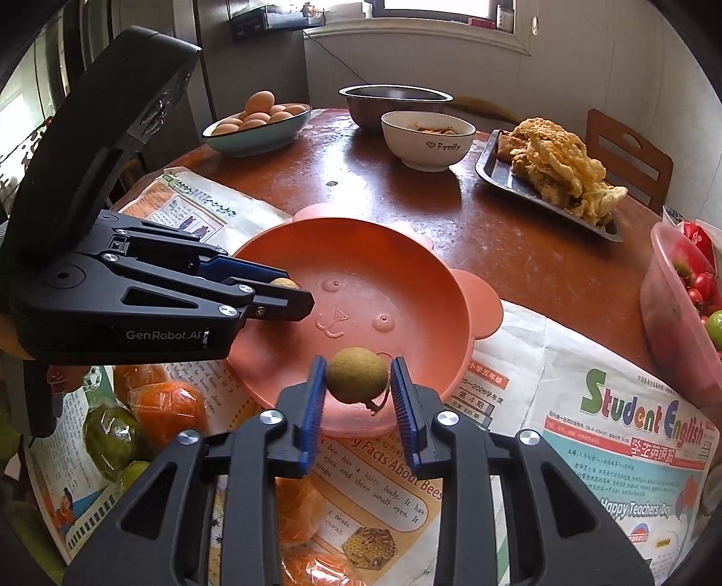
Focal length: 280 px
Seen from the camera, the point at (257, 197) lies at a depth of 27.5 cm.
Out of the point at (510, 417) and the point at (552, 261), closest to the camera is the point at (510, 417).
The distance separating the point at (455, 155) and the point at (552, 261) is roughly 15.5 cm.
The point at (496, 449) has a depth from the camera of 6.4 cm.
